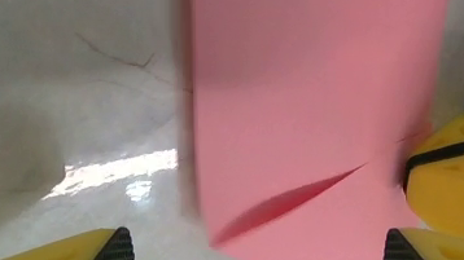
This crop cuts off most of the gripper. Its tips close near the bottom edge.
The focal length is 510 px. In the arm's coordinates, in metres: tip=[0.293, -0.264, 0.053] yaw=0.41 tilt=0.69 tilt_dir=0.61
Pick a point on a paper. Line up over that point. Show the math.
Paper: at (318, 9)
Going straight down, the gripper lands at: (163, 177)
Gap right in the image ≈ 0.046 m
Gap up in the image ≈ 0.033 m
Image right, in the arm's axes = (cos(yaw), sin(yaw)) = (cos(0.41), sin(0.41)) = (0.917, 0.399)
Image up, in the arm's axes = (-sin(yaw), cos(yaw)) = (-0.399, 0.917)
Move = gap right * image right + gap up * image up = 0.046 * (0.917, 0.399) + 0.033 * (-0.399, 0.917) = (0.029, 0.049) m
Goal = tip + move = (0.293, -0.264) + (0.029, 0.049) = (0.322, -0.215) m
Distance to move = sqrt(0.029^2 + 0.049^2) = 0.057 m
Lined up before moving (within 0.02 m)? 0.057 >= 0.02, so no
